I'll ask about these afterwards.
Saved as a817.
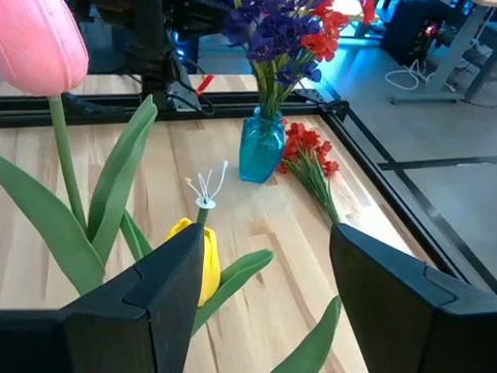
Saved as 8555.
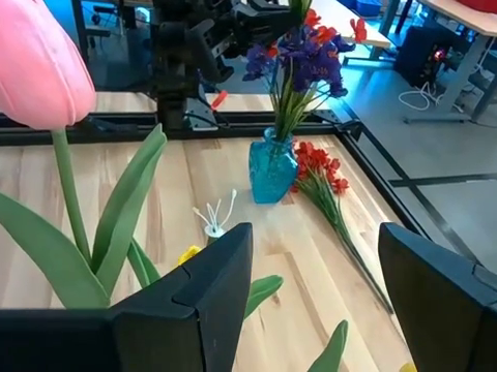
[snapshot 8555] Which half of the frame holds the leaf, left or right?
Left
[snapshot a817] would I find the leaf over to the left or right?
Left
